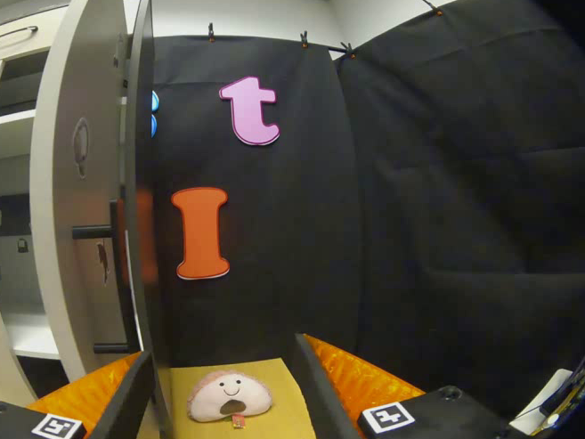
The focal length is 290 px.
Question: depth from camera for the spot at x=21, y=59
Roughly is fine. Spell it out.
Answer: Two hundred forty-eight millimetres

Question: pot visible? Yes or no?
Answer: No

